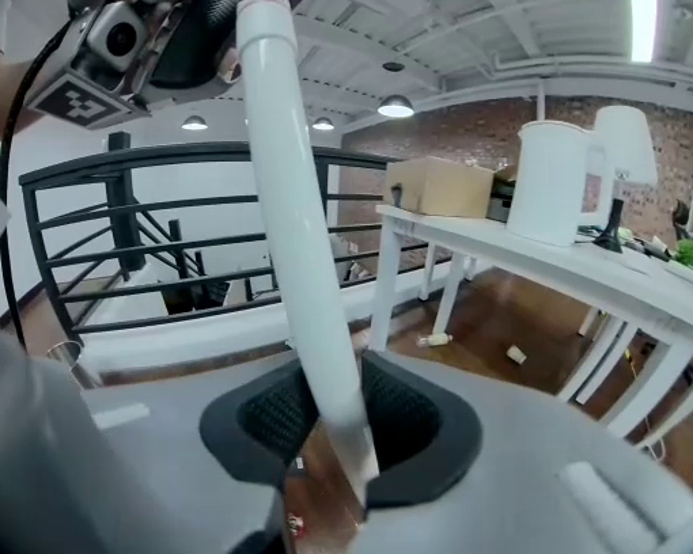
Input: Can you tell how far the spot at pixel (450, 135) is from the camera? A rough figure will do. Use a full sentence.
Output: Seen from the camera, the spot at pixel (450, 135) lies at a depth of 2.8 m.
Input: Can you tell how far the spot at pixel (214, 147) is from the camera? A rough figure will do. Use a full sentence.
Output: Seen from the camera, the spot at pixel (214, 147) lies at a depth of 0.6 m.
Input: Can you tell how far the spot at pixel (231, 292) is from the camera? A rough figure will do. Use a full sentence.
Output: Seen from the camera, the spot at pixel (231, 292) lies at a depth of 3.7 m.
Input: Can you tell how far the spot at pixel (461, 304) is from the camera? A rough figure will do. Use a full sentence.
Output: Seen from the camera, the spot at pixel (461, 304) lies at a depth of 1.5 m.
